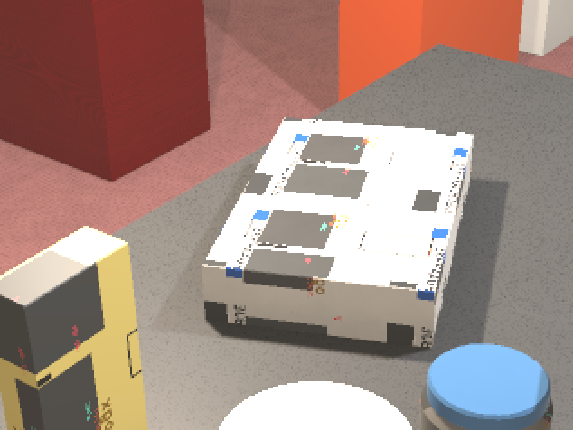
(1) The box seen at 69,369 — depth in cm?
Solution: 73.6 cm
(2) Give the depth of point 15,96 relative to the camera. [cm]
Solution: 264.6 cm
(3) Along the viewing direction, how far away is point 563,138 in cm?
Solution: 126.9 cm
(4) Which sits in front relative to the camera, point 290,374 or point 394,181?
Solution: Point 290,374
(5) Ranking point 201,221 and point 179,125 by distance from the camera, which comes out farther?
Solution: Point 179,125
